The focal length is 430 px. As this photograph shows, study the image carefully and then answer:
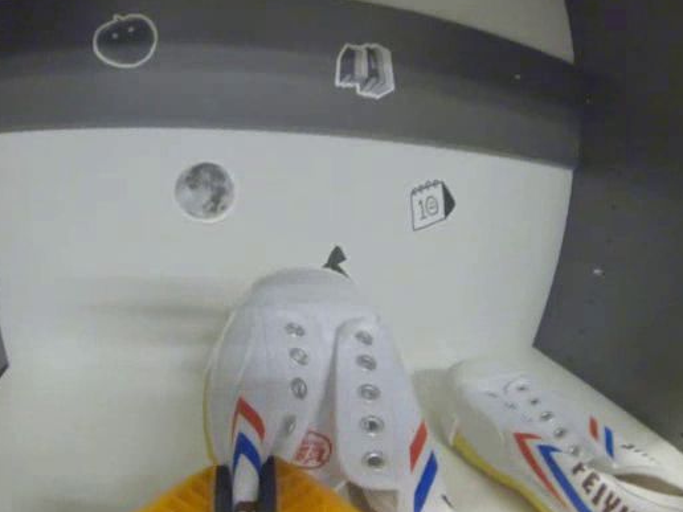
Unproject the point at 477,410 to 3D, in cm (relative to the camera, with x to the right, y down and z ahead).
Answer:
(10.0, 11.9, 26.8)

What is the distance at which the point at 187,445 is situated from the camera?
244mm

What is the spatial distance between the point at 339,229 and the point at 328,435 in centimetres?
21.5

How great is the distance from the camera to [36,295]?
26.0cm

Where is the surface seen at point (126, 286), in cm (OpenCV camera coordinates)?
(-16.0, 2.6, 28.7)

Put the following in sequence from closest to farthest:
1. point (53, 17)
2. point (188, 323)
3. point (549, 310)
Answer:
point (53, 17), point (188, 323), point (549, 310)

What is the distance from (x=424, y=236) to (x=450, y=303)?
0.286 feet

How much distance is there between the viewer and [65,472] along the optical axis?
7.27 inches

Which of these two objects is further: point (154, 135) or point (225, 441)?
point (154, 135)

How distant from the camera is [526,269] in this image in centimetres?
42.6

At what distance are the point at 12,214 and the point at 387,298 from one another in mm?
316

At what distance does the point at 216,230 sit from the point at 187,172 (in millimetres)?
54

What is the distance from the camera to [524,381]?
301 mm

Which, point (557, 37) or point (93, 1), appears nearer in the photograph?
point (93, 1)

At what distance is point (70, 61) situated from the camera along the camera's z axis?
0.218 metres

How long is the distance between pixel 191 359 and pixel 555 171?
41.1 centimetres

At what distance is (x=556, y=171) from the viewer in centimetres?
40.2

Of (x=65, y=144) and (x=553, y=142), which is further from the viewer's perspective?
(x=553, y=142)

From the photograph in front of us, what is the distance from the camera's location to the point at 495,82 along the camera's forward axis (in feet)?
1.127

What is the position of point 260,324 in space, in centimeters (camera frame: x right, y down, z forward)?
(-3.3, 3.2, 16.9)

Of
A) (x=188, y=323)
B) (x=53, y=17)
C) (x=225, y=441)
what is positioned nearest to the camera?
(x=225, y=441)

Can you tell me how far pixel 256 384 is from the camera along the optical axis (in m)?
0.146

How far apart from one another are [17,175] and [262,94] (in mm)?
189
